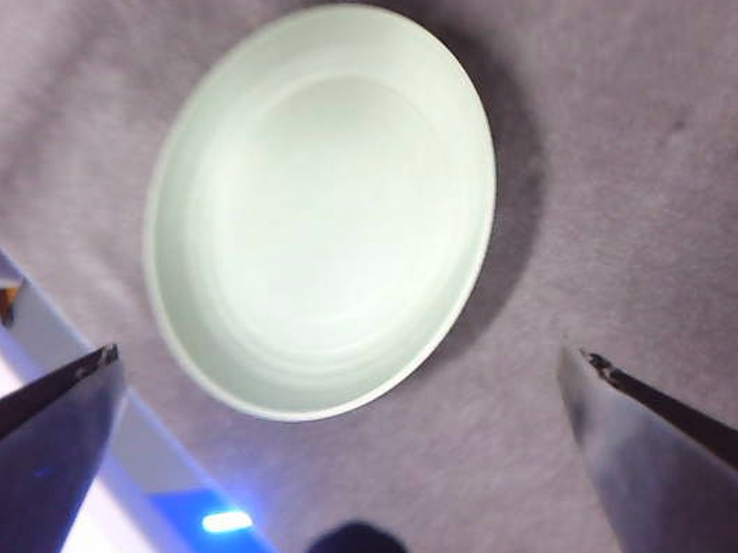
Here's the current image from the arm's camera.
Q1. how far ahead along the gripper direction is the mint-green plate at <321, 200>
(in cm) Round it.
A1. 19 cm

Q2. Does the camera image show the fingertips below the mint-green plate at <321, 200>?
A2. yes

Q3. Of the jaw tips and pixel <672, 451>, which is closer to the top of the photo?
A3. the jaw tips

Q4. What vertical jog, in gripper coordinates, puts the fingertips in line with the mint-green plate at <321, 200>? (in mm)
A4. 25 mm down

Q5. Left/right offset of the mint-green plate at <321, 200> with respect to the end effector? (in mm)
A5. 12 mm left

